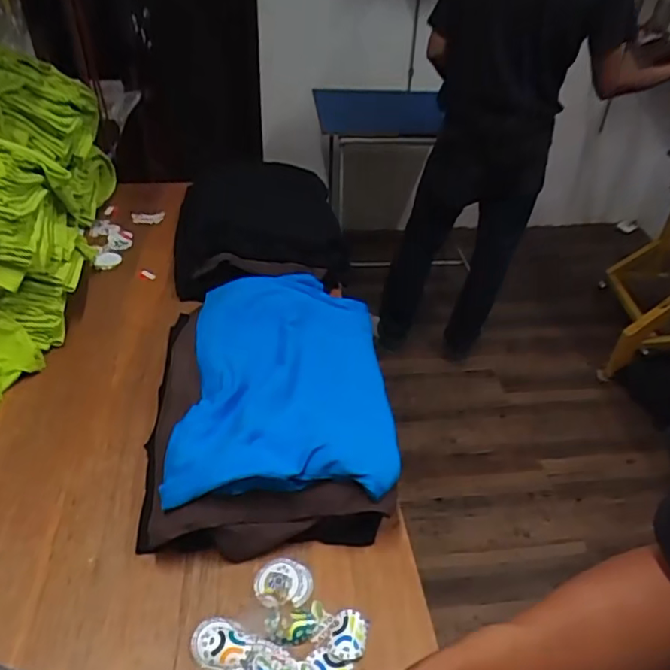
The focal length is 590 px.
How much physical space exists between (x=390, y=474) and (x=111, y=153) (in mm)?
1281

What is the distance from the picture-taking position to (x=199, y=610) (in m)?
0.719

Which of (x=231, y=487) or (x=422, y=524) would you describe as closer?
(x=231, y=487)

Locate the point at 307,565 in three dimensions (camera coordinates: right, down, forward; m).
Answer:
(-0.037, 0.302, 0.773)

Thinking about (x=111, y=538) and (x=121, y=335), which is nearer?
(x=111, y=538)

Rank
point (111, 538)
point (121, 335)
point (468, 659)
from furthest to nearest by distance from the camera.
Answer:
point (121, 335) > point (111, 538) > point (468, 659)

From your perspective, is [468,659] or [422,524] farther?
[422,524]

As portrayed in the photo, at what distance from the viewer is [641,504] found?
6.253ft

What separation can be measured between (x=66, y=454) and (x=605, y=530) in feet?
5.263

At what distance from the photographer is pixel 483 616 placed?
153.9 cm

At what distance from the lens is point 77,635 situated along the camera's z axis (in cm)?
68.4

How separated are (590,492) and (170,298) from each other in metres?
1.502

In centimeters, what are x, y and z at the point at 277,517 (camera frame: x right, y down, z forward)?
(-7.6, 24.1, 77.5)

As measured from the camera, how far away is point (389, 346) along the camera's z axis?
7.620 ft

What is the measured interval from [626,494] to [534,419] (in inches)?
15.39

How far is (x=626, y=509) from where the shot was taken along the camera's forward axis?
1.886 metres

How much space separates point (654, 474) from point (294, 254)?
1517 millimetres

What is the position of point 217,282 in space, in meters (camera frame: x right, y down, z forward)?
(-0.239, -0.107, 1.198)

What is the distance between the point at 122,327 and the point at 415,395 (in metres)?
1.252

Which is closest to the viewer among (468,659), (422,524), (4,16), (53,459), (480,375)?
(468,659)

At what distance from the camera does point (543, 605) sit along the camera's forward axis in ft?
1.292

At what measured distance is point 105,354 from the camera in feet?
3.554

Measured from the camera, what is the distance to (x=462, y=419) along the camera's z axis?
6.942 ft
